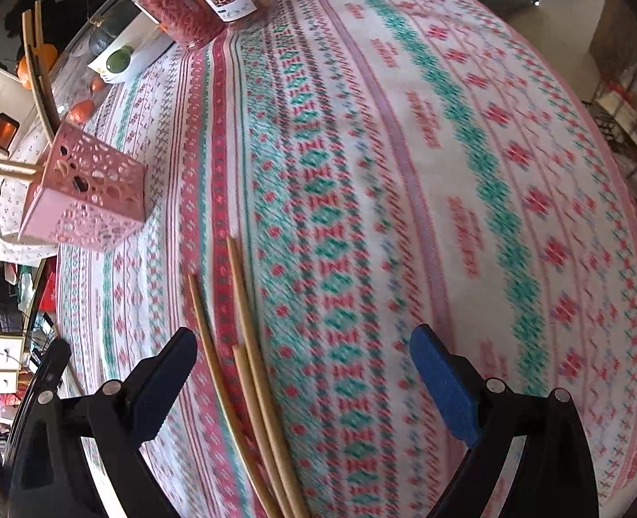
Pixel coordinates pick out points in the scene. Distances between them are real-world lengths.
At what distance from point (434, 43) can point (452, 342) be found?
194mm

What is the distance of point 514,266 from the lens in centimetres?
10.6

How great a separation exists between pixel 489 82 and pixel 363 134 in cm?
9.6

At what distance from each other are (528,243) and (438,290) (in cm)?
5.4

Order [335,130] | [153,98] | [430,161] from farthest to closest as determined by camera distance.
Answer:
[153,98]
[335,130]
[430,161]

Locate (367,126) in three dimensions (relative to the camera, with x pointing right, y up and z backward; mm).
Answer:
(29, 76, -143)

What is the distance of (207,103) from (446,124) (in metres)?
0.19

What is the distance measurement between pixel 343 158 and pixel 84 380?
1.124ft

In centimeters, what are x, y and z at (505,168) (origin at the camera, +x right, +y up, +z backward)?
(10.0, 4.7, -11.4)

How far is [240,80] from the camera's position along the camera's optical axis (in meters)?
0.19

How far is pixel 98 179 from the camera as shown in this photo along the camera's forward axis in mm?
150

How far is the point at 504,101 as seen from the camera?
117 millimetres

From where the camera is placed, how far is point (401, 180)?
0.13 m

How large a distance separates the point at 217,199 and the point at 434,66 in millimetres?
172

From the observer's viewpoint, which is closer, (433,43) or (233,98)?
(433,43)

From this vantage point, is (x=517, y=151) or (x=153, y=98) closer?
(x=517, y=151)

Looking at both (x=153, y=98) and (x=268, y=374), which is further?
(x=153, y=98)

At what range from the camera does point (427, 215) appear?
12.5 centimetres

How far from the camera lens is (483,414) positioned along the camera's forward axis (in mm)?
60

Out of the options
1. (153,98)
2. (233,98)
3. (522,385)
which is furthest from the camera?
(153,98)

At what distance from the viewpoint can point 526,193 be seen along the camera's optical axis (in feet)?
0.35

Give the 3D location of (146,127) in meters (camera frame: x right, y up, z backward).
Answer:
(-0.178, 0.138, -0.219)

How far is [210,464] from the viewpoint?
138mm
